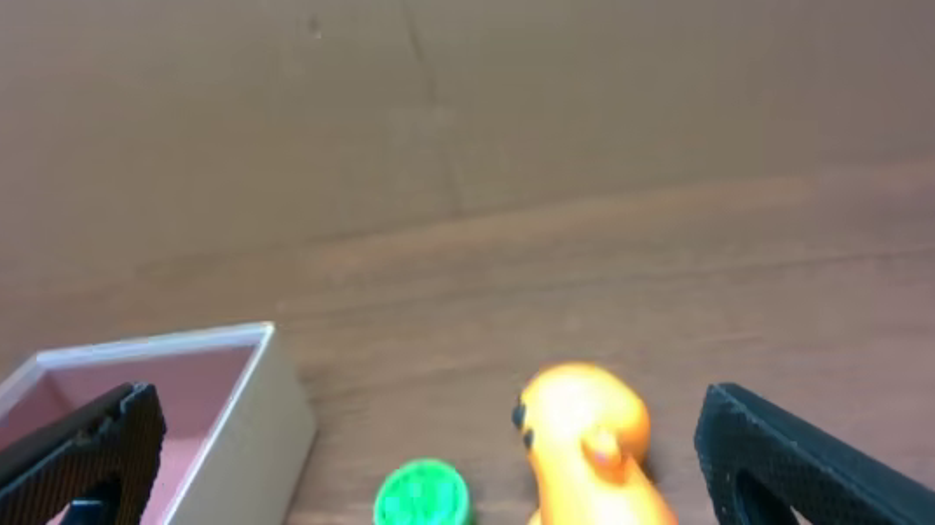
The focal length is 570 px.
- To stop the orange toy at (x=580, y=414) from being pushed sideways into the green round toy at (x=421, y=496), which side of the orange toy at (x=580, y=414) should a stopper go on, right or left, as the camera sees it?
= left
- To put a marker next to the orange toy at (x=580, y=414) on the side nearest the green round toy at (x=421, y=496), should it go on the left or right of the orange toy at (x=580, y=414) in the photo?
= left
